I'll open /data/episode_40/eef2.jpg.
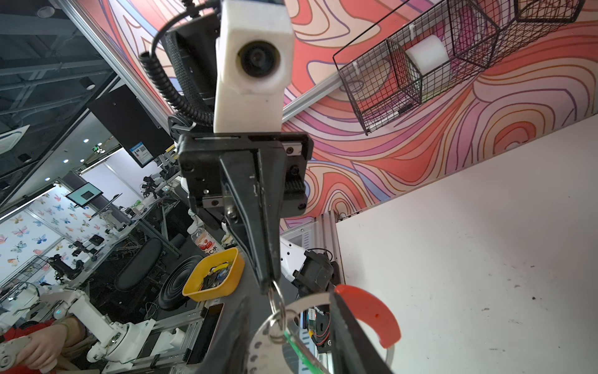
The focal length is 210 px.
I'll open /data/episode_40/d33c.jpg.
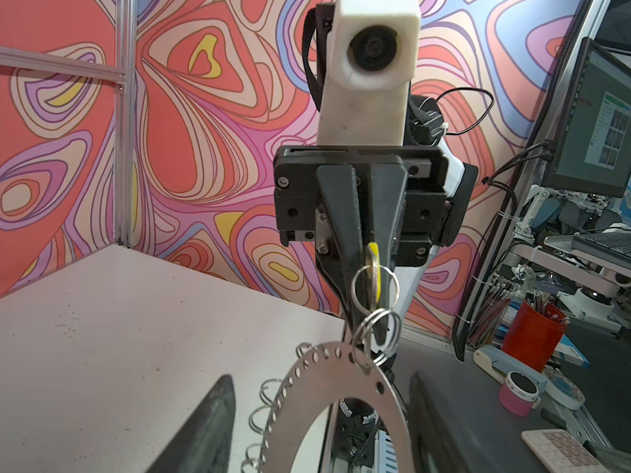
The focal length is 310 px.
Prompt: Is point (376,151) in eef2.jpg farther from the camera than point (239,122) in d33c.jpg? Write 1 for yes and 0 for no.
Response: 0

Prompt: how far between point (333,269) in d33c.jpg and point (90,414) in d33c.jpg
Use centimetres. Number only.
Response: 54.4

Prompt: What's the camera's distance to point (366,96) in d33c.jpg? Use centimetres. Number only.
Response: 15.5

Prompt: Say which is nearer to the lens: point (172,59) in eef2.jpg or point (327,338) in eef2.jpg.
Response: point (172,59) in eef2.jpg

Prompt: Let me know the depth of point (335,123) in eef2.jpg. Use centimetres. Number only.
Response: 61.7

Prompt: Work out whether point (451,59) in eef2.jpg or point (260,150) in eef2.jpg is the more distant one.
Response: point (451,59) in eef2.jpg

